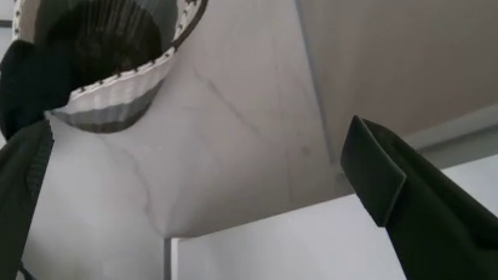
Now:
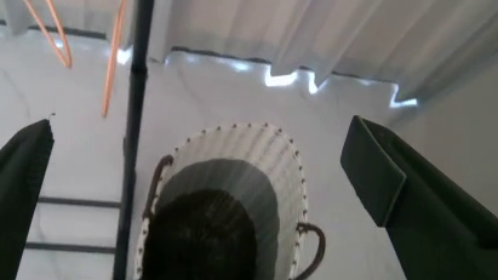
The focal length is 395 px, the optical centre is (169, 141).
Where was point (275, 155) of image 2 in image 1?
out of view
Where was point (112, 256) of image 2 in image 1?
hidden
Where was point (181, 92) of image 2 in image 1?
out of view
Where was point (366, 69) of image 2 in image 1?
out of view
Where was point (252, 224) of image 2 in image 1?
[159, 31]
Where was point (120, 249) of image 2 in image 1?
hidden
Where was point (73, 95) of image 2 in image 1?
out of view
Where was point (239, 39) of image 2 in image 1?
out of view
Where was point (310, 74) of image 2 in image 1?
out of view
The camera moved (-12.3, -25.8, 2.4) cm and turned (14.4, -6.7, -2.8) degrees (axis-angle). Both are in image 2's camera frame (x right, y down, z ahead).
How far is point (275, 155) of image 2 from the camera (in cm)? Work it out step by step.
Same point in image 1: out of view, so can't triangulate
Depth ≈ 96.7 cm
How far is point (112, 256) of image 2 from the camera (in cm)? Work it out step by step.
Same point in image 1: hidden, so can't triangulate
Depth ≈ 115.8 cm
